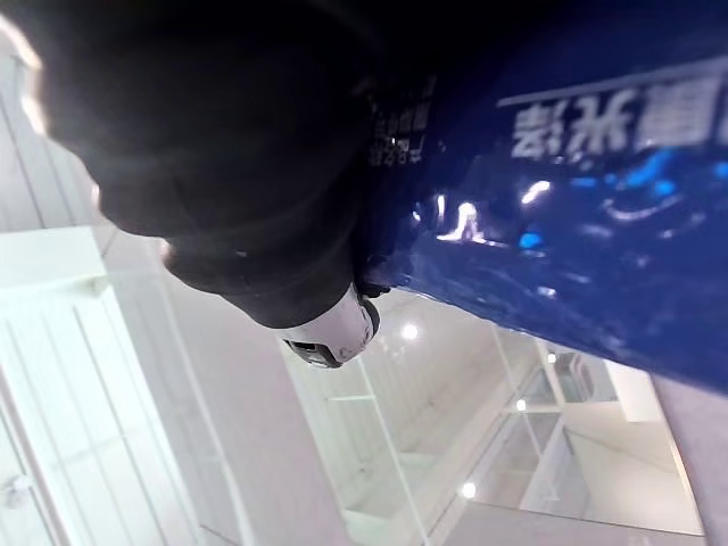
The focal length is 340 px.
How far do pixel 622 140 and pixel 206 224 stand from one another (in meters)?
0.06

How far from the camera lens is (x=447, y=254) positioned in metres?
0.07

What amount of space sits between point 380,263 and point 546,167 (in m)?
0.04

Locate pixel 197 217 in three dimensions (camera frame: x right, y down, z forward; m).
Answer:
(-0.027, -0.012, 0.060)

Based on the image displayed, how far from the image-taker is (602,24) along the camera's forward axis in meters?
0.04

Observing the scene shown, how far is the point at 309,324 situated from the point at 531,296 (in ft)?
0.19

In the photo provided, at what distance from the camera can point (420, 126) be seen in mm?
62

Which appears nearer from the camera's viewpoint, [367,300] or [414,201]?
[414,201]

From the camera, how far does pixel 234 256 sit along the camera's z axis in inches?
2.73

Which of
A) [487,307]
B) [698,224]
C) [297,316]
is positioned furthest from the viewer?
[297,316]

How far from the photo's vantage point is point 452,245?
0.06m

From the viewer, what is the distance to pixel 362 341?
10.8 cm

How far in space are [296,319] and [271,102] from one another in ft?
0.17

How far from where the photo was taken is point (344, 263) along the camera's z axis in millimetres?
84

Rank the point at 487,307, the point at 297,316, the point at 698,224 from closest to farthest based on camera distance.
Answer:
the point at 698,224 → the point at 487,307 → the point at 297,316

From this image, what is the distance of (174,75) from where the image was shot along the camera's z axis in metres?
0.05

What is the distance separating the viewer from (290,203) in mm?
62

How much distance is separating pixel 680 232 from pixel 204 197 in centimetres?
6.8

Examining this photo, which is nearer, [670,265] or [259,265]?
[670,265]

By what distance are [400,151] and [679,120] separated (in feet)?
0.13

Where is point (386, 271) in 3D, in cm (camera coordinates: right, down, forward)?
(0.8, -0.3, 8.3)

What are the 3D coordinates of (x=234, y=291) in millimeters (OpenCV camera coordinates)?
(-27, 2, 77)

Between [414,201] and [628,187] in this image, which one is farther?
[414,201]
